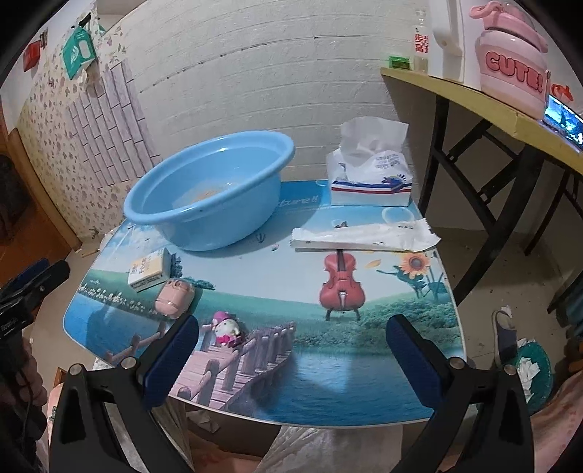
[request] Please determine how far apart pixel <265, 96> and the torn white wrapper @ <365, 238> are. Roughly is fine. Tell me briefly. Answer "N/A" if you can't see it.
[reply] Around 24 in.
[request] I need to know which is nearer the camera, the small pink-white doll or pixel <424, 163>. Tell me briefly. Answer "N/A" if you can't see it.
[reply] It looks like the small pink-white doll is nearer.
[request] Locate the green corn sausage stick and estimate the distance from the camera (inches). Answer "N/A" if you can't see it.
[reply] N/A
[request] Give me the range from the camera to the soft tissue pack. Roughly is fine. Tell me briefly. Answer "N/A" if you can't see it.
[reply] The camera is 11 in from the soft tissue pack.
